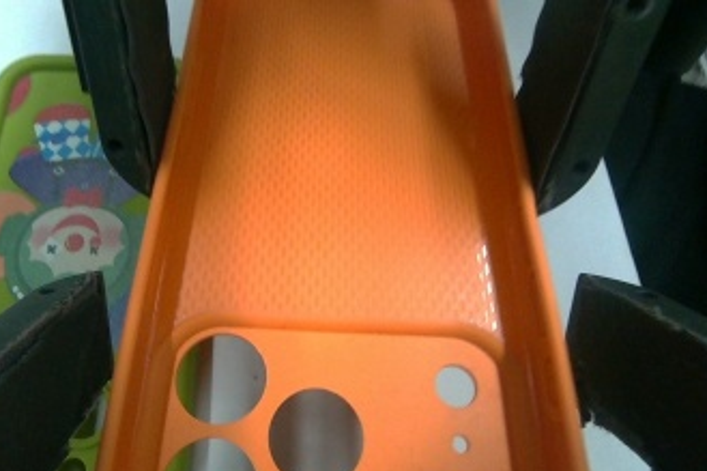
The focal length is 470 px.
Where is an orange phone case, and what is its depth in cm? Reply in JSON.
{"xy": [342, 241], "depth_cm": 8.4}
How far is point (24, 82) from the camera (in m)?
0.16
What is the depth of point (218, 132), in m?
0.10
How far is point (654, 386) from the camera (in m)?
0.07
